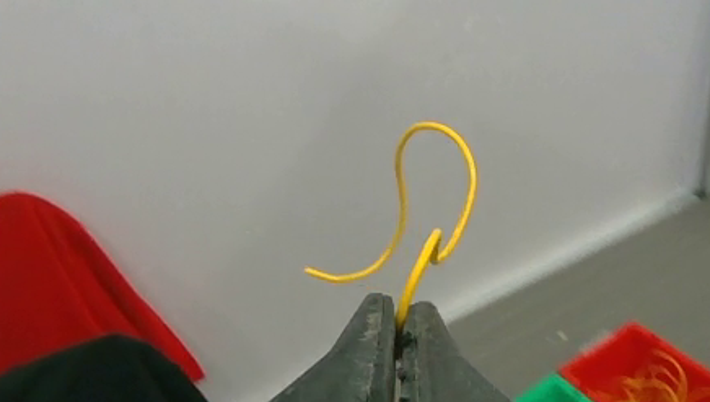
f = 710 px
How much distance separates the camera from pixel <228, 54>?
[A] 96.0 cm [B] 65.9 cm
B
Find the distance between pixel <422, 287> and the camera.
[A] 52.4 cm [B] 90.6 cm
B
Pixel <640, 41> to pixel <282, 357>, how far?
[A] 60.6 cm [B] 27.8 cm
A
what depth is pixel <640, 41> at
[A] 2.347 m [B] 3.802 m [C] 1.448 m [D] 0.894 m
D
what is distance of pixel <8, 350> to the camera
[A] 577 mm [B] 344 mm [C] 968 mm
A
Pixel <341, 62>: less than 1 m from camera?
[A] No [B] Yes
B
